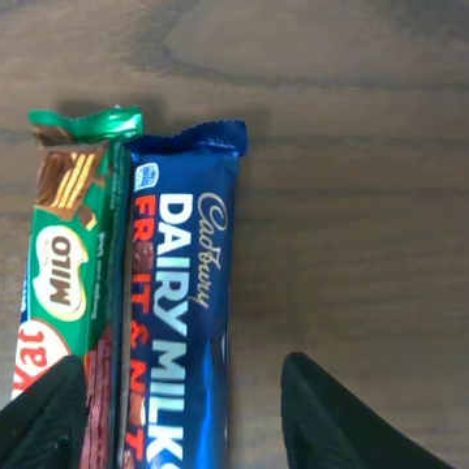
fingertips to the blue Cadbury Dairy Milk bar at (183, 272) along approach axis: 0.031 meters
